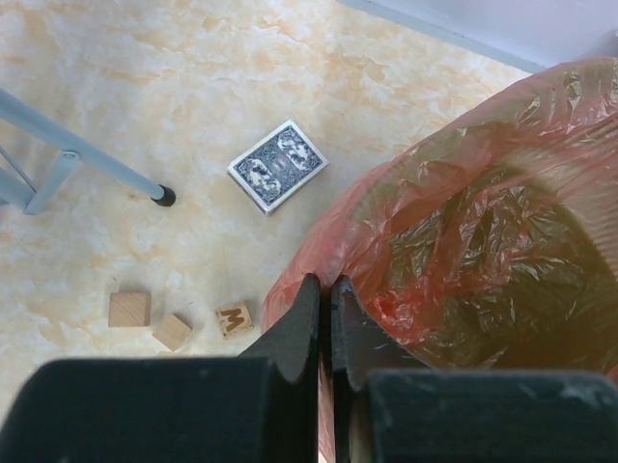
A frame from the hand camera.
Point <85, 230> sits 0.411m from the camera.
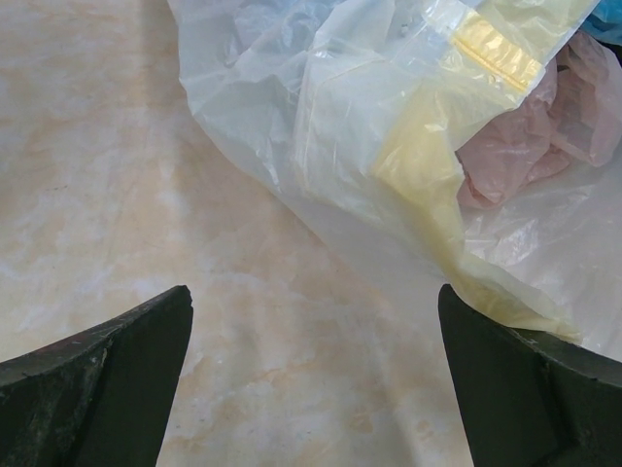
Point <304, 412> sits 0.194m from the camera.
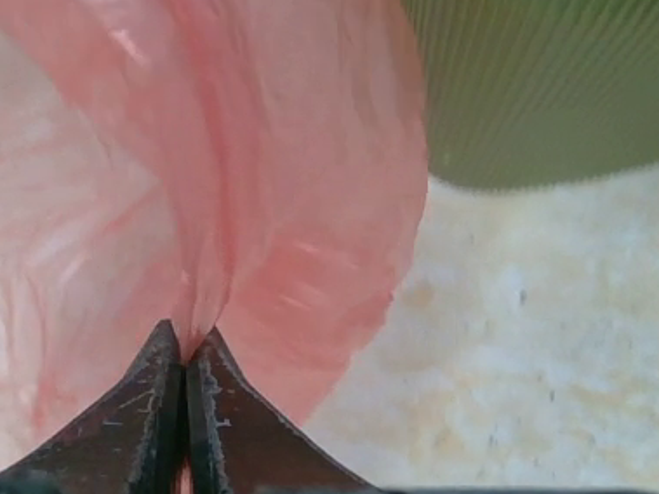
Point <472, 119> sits 0.378m from the camera.
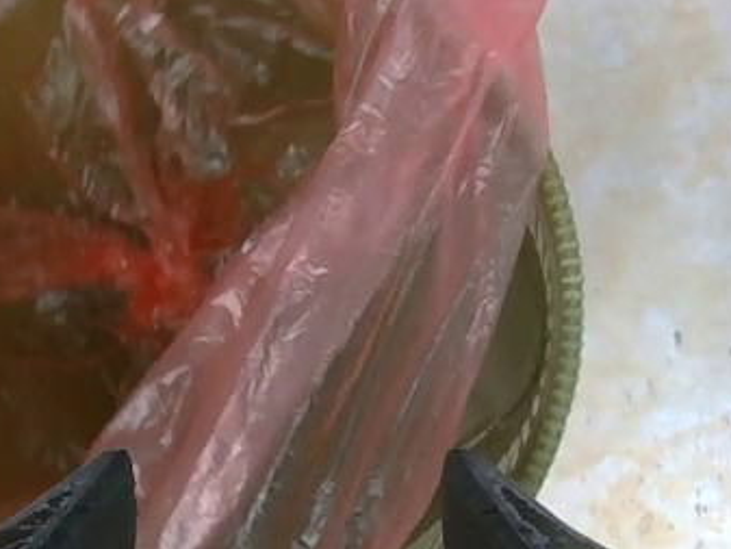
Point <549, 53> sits 0.495m from the camera.
